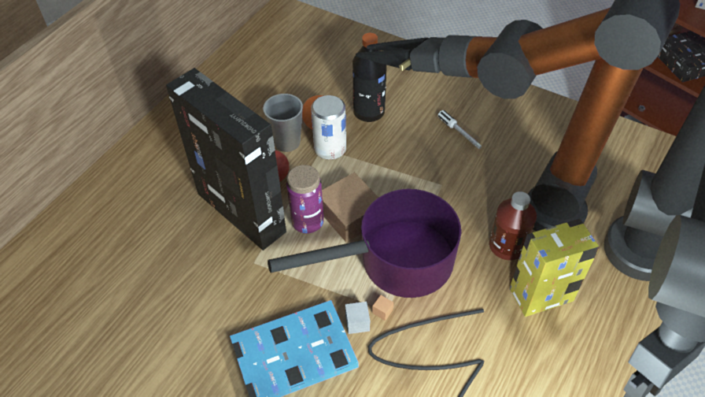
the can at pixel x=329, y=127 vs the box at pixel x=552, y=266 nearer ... The box
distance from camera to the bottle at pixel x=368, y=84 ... 54.5 inches
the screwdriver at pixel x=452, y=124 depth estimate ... 56.7 inches
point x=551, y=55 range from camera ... 40.1 inches
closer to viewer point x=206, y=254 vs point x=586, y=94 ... Point x=586, y=94
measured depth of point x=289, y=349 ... 44.1 inches
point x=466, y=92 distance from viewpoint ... 59.9 inches
